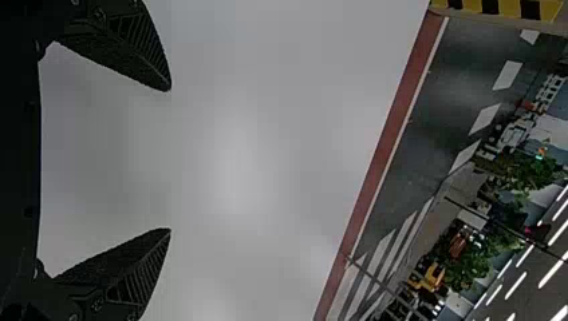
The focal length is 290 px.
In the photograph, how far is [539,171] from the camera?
25.185 feet

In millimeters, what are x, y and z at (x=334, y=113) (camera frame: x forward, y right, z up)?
(405, 70, 65)

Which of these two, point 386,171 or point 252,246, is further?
point 386,171

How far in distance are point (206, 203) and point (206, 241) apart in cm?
5.7

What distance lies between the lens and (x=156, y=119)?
0.757ft

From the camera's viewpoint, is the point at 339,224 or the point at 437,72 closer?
the point at 339,224

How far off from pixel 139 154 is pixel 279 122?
6.09 inches

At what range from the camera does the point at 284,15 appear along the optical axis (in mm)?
272

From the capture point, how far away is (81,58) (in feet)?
0.587

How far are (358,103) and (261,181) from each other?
195 millimetres

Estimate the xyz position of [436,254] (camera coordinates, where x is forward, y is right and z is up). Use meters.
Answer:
(9.773, 5.149, -3.246)

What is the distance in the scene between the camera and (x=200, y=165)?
0.282 metres

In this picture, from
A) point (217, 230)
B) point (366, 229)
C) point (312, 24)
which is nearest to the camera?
point (312, 24)

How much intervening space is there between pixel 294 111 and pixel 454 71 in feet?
12.317

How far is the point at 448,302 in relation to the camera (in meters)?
10.321

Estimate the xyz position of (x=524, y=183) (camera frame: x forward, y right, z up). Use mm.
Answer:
(7521, 6293, -645)

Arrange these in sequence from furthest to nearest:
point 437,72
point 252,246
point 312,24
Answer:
point 437,72, point 252,246, point 312,24

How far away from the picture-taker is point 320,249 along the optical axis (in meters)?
0.603

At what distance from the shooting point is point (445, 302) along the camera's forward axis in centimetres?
1035.5

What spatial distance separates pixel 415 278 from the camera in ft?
27.731

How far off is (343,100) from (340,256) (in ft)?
11.140

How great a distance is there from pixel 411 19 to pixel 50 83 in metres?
0.454

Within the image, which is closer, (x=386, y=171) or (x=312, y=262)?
(x=312, y=262)
